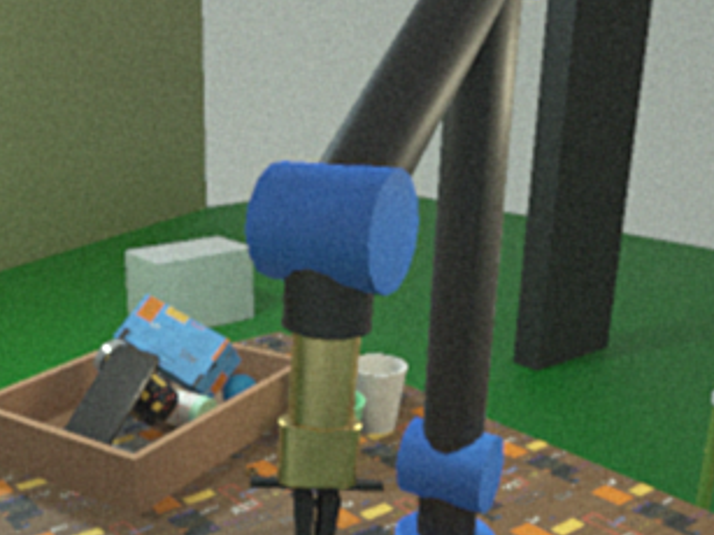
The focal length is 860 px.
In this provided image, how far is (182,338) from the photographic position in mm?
1266

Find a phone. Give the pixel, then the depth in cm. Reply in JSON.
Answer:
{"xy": [112, 394], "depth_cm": 111.0}

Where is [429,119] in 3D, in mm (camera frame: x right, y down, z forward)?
(50, -104, 633)

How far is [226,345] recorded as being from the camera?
4.099ft

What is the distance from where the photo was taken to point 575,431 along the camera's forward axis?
2845mm

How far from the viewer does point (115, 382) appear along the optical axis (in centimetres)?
112.2

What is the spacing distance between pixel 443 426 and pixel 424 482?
0.064 meters

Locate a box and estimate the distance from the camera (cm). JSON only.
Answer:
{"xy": [180, 347], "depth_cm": 125.8}

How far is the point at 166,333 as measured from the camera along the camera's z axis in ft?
4.183

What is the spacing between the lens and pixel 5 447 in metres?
1.083

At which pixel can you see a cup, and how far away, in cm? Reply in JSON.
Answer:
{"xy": [380, 391], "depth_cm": 122.0}

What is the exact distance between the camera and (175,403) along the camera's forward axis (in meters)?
1.182

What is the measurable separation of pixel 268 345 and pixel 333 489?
996 mm

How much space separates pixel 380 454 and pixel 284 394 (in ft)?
0.578

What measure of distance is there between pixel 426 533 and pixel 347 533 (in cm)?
11.3

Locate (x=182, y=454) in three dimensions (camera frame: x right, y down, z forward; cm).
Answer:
(-21.8, 23.6, 105.5)

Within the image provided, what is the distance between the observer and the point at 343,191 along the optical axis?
0.543 metres
